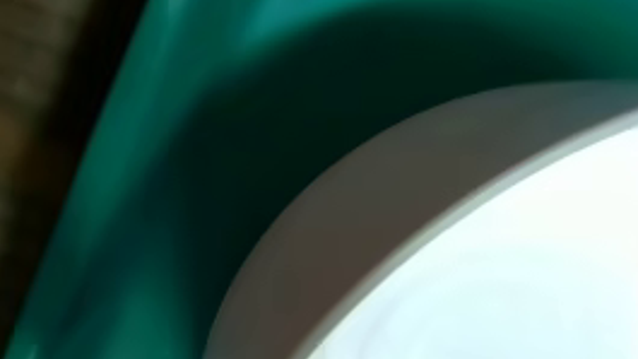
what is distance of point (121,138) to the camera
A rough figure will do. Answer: It's about 11 cm away.
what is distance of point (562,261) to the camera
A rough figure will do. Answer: It's about 13 cm away.
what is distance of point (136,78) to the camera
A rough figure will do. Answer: It's about 11 cm away.
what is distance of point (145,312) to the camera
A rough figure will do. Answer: It's about 12 cm away.
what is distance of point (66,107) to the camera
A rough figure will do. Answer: It's about 11 cm away.
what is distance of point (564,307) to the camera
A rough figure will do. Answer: It's about 13 cm away.
